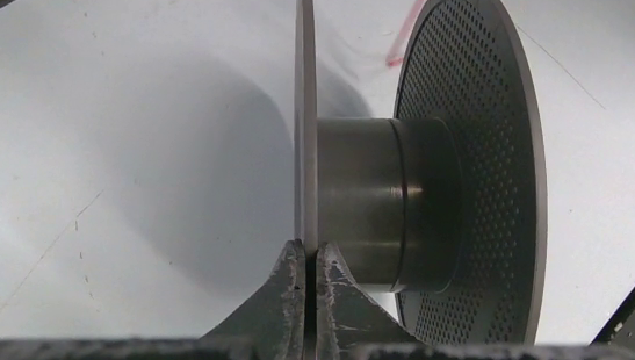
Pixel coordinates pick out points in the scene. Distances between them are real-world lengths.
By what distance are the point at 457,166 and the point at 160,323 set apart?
0.724 ft

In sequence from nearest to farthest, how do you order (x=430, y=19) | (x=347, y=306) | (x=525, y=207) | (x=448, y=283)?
(x=347, y=306) < (x=525, y=207) < (x=448, y=283) < (x=430, y=19)

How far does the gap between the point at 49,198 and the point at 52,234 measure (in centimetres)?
2.4

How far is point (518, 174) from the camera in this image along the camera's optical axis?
15.4 cm

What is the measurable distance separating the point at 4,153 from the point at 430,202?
282 mm

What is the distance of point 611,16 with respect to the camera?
36.1cm

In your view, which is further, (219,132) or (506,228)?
(219,132)

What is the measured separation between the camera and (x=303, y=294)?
10.3 centimetres

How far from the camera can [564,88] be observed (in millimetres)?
353

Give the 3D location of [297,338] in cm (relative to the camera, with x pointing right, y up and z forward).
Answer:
(-0.3, -2.5, 7.8)

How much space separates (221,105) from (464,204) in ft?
0.66

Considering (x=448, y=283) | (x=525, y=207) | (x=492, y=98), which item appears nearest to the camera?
(x=525, y=207)

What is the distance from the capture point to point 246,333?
0.258 ft

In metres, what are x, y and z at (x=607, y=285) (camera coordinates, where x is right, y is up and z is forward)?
(0.199, -0.072, 0.338)

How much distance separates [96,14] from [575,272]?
1.213 ft

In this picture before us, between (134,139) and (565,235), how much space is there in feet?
0.98

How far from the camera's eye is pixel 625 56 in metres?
0.36

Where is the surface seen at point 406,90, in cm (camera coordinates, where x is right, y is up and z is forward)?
(4.5, 4.6, 25.4)

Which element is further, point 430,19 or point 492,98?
point 430,19

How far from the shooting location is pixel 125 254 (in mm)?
322

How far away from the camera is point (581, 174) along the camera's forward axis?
346 mm

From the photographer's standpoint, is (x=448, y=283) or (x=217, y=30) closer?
(x=448, y=283)

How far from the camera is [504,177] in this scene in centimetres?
16.2
